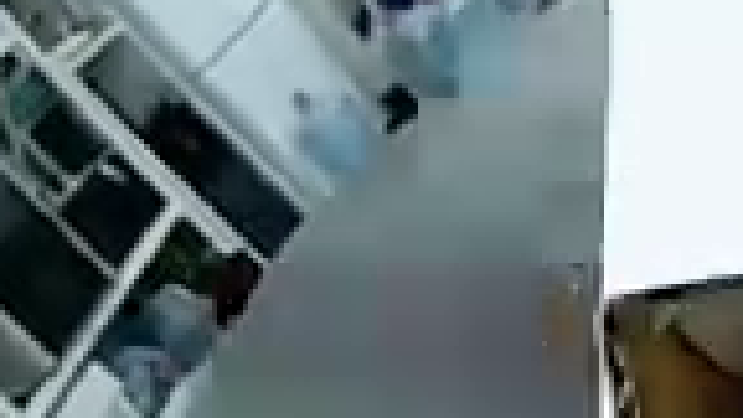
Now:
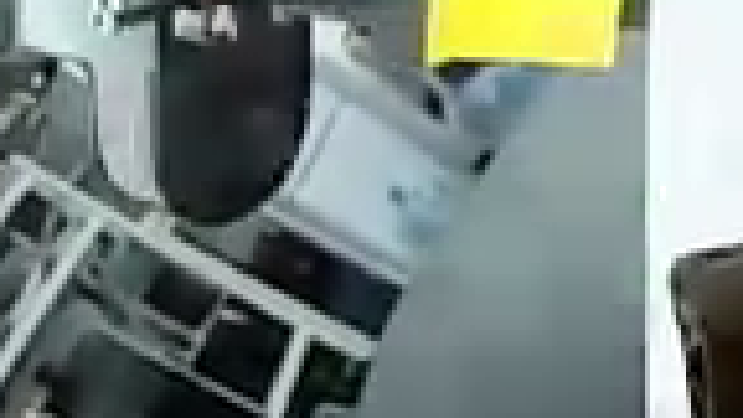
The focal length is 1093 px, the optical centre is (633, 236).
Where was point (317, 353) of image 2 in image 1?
[182, 232]
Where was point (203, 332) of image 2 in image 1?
[78, 181]
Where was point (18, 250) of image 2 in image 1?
out of view
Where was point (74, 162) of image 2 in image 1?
out of view
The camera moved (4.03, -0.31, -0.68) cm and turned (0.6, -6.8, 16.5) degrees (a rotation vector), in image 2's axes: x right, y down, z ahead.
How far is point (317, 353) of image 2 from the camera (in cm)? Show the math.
Match in image 1: (182, 232)
Lens distortion: too large to triangulate
Estimated depth ≈ 378.2 cm
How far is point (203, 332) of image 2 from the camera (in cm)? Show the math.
Match in image 1: (78, 181)
Lens distortion: too large to triangulate
Estimated depth ≈ 373.4 cm
